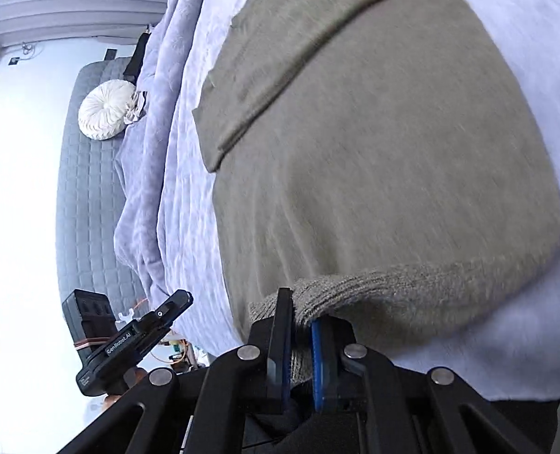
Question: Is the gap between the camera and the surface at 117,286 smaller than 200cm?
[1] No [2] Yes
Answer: 2

